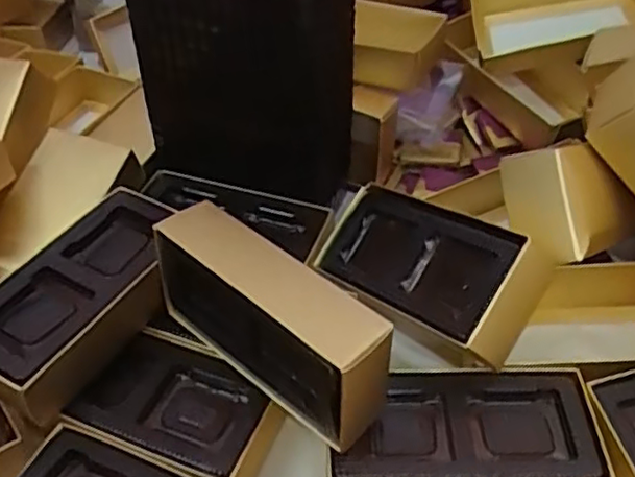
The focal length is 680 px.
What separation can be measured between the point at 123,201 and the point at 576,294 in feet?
0.81

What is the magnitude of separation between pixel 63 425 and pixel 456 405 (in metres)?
0.17

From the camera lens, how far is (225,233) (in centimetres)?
30.7

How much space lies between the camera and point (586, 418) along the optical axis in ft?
0.98

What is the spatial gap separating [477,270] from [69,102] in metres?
0.37

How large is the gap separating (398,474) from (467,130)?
26.3cm

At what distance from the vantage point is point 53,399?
29.6 cm

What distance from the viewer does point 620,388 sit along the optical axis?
0.31 meters

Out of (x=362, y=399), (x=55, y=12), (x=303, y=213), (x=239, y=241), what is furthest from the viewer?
(x=55, y=12)

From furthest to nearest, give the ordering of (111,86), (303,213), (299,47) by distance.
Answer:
(111,86)
(303,213)
(299,47)

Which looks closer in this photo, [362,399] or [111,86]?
[362,399]

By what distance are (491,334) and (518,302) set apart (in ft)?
0.07

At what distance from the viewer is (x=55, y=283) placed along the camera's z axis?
0.33 m

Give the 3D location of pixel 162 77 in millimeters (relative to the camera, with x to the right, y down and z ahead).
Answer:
(-91, -94, 398)

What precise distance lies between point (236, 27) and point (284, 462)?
216 millimetres

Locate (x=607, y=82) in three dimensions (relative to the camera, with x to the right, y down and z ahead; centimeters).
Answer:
(15.5, -8.3, 36.3)

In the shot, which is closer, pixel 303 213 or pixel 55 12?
pixel 303 213

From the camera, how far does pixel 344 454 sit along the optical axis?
0.942 feet

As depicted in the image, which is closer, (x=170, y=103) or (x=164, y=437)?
(x=164, y=437)

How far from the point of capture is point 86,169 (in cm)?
39.8

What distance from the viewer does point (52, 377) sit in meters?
0.29

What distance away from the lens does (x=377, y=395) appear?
0.29 m

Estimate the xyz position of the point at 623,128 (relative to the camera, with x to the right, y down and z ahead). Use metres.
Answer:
(0.145, -0.052, 0.324)
